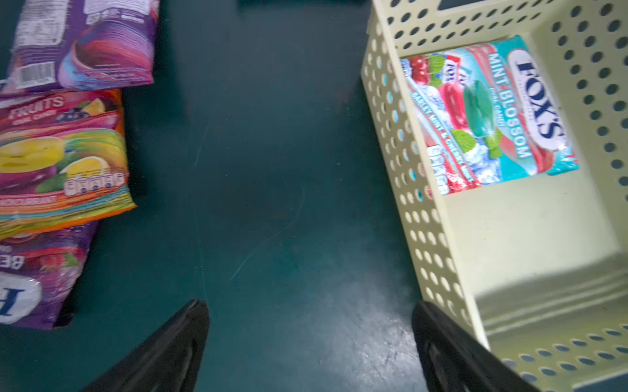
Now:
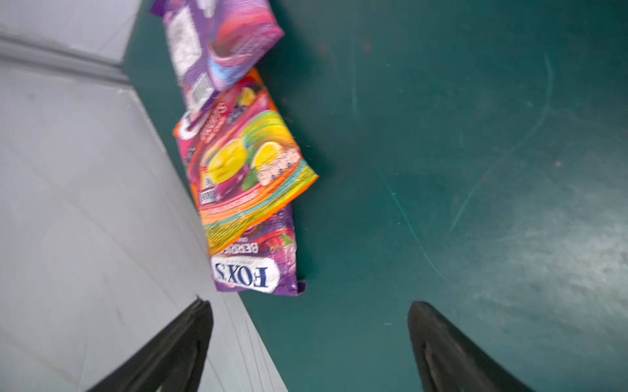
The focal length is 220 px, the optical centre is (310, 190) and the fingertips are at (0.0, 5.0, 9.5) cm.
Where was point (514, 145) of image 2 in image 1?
[279, 230]
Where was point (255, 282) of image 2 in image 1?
out of view
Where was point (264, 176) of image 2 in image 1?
[72, 186]
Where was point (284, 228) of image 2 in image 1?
[73, 247]
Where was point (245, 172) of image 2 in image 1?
[50, 174]
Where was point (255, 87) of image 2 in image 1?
[110, 103]
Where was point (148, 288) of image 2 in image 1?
out of view
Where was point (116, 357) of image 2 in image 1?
out of view
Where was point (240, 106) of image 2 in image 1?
[82, 111]
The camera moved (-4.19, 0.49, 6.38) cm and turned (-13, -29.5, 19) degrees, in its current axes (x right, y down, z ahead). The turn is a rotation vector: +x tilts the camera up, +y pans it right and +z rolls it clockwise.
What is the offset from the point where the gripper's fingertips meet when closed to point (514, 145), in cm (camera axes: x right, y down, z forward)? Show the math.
In image 1: (279, 230)
Lens distortion: small
With the camera's turn undone = (279, 230) rotated by (13, 29.5, -19) degrees = (402, 169)
Shift in x = 402 - 514 = -112 px
Pixels from centre = 402 - 310 = 92 px
Depth = (focal length * move right - pixels from centre * move ahead) / shift = (220 * (-4.19) - 92 * 6.38) / (-112) = (-921.8 - 586.96) / (-112) = -1508.76 / (-112) = 13.5 cm
Right of the camera ~ 12.5 cm
Down from the camera ~ -2.6 cm
From the fingertips = (right, down, depth) - fingertips = (12.5, -2.6, 13.5) - (0.0, 5.0, 9.5) = (12.5, -7.6, 4.0) cm
Between the fingers? no
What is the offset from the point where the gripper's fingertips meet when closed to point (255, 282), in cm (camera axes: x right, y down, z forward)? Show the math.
In image 1: out of view, so can't triangulate
Depth ~ 22.5 cm
Right of the camera ~ -5.6 cm
Down from the camera ~ 8.9 cm
From the fingertips = (right, down, depth) - fingertips = (-5.6, 8.9, 22.5) - (0.0, 5.0, 9.5) = (-5.6, 3.9, 13.0) cm
Between the fingers? no
